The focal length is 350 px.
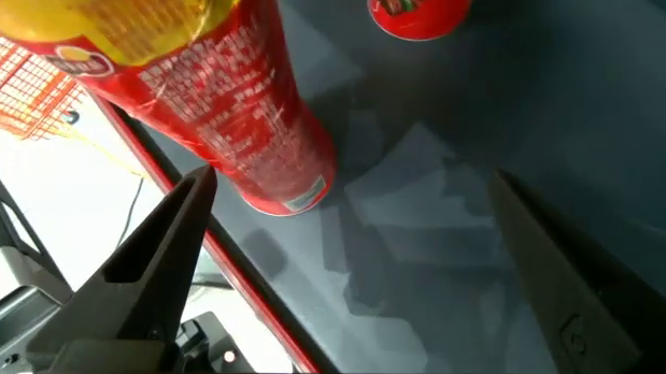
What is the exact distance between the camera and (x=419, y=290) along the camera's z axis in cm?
20.7

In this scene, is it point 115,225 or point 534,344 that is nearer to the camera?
point 534,344

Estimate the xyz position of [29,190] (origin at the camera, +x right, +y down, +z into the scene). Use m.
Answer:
(-1.224, 0.015, 1.376)

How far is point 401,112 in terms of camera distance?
232 mm

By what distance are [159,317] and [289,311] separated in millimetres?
142

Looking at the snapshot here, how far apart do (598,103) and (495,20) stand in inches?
3.28

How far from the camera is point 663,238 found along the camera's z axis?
0.636 ft

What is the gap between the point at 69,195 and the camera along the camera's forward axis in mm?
1385

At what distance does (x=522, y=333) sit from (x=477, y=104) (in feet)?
0.456

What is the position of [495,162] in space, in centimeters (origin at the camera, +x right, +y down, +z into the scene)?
(10.0, -1.5, 21.7)

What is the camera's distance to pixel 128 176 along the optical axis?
4.407ft

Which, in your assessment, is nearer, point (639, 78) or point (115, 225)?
point (639, 78)

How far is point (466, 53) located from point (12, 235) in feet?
1.513

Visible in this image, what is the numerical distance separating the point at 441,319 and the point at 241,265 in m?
0.126

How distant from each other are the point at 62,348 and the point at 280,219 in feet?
0.551

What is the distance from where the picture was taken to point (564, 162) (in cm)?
21.0

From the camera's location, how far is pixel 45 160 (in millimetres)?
1409

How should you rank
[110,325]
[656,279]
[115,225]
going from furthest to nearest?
[115,225], [656,279], [110,325]

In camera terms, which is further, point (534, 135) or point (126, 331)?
point (534, 135)

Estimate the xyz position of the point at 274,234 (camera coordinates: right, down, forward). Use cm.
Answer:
(-3.8, 3.1, 22.5)

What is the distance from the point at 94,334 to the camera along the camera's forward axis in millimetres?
63

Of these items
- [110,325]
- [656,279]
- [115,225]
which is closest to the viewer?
[110,325]

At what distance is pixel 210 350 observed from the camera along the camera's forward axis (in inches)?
37.41
